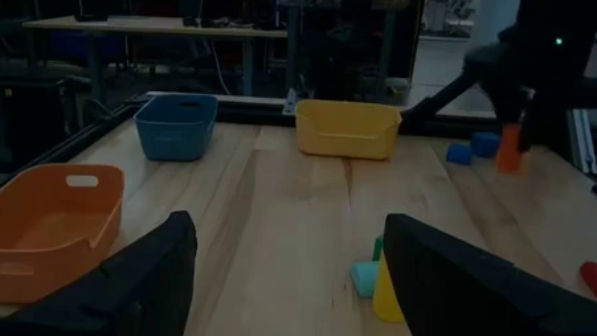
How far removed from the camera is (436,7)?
3835mm

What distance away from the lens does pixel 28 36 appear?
9.959 feet

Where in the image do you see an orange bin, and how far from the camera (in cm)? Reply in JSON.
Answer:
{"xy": [43, 226], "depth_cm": 40.5}

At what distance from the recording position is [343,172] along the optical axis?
58.9 cm

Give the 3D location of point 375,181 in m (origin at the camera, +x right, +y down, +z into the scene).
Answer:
(0.098, 0.018, 0.568)

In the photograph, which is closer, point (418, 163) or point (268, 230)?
point (268, 230)

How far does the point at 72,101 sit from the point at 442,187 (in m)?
2.21

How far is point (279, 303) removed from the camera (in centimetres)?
34.6

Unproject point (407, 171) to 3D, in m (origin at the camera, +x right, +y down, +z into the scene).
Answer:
(0.148, 0.004, 0.607)

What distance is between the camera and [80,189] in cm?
42.4

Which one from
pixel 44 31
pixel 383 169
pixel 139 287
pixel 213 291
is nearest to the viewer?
pixel 139 287

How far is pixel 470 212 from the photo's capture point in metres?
0.51

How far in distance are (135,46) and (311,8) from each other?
1685mm

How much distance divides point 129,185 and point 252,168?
162 millimetres

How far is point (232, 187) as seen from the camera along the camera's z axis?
1.726 feet

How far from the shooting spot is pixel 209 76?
3.39 metres

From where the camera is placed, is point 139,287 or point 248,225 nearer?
point 139,287

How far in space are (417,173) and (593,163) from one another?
10.27 inches
